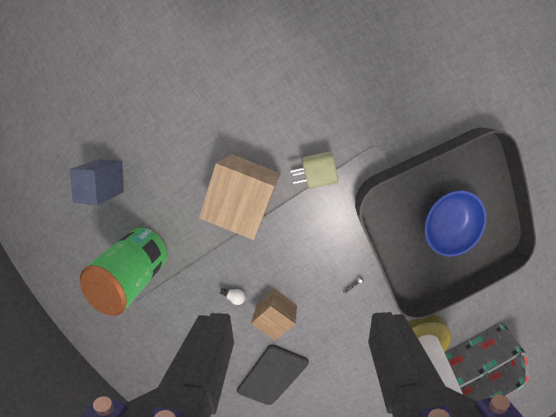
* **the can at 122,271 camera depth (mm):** 311
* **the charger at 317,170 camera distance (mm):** 322
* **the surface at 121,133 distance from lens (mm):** 369
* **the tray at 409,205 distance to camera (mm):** 352
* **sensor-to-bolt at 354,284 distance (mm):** 389
